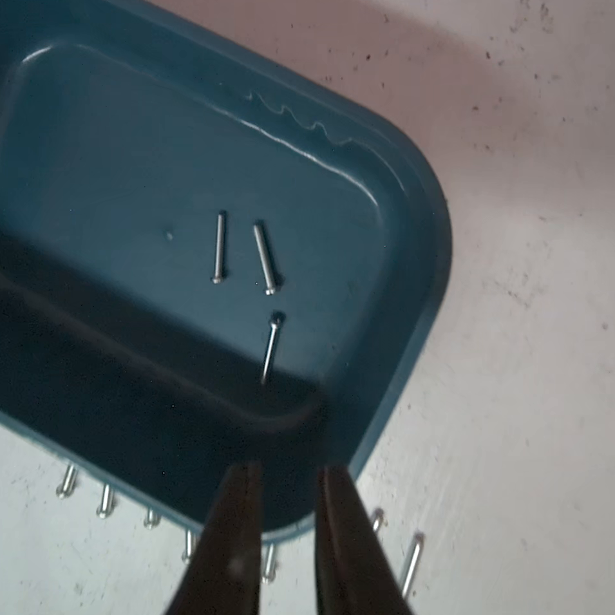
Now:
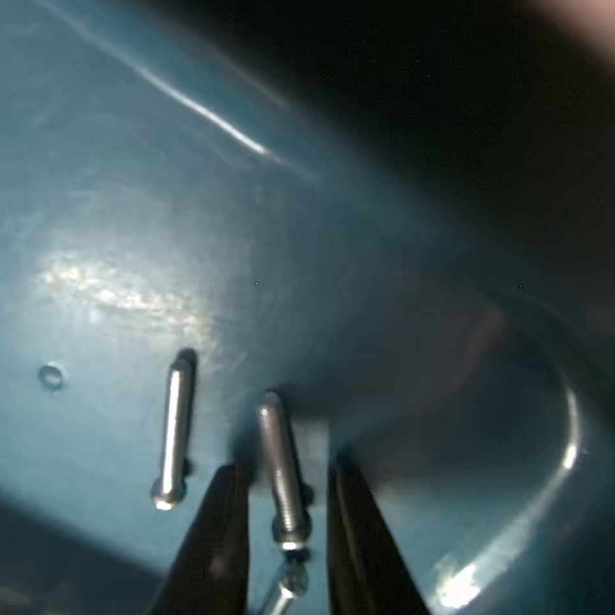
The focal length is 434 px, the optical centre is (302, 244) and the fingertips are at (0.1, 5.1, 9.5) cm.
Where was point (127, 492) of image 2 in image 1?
[200, 291]
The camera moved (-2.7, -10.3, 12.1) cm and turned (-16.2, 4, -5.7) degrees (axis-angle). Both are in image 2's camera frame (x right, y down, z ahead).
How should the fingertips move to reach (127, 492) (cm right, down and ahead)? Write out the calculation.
Same point in image 1: (200, 291)
Lens distortion: small
With the camera's turn undone = (200, 291) rotated by (16.2, -4, 5.7) degrees = (168, 155)
Disparity in y = 155 - 492 = -337 px
Pixels from centre = 155 - 244 = -89 px
Depth = (focal length · move down - pixels from centre · move ahead) / disparity = (434 · (-10.3) - (-89) · 12.1) / (-337) = (-4470.2 - (-1076.9)) / (-337) = -3393.3 / (-337) = 10.1 cm
Right of the camera ≈ -4.1 cm
Down from the camera ≈ 5.4 cm
From the fingertips = (right, down, depth) - fingertips = (-4.1, 5.4, 10.1) - (0.1, 5.1, 9.5) = (-4.2, 0.3, 0.6) cm
Between the fingers? maybe
